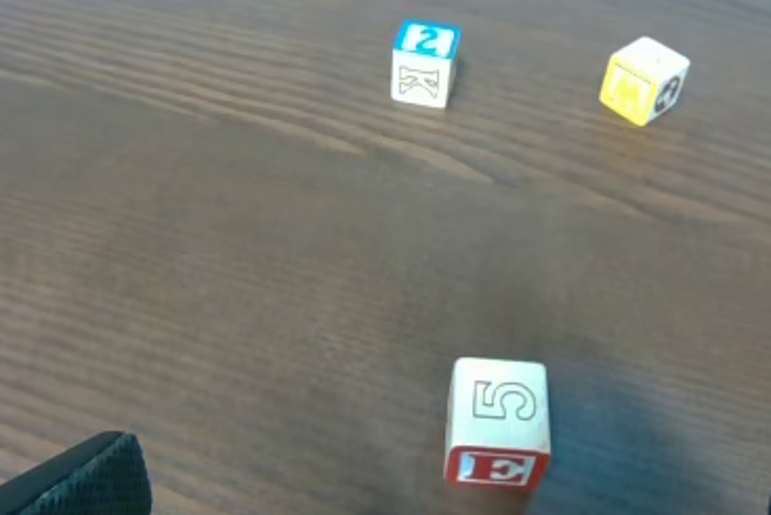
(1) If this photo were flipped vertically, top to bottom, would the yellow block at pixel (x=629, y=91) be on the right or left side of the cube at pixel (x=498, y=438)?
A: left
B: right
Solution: B: right
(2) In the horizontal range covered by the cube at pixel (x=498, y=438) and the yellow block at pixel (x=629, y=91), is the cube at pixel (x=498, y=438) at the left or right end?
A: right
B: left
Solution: B: left
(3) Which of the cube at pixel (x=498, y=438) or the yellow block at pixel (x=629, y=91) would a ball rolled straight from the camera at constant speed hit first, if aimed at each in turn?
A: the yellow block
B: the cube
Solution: B: the cube
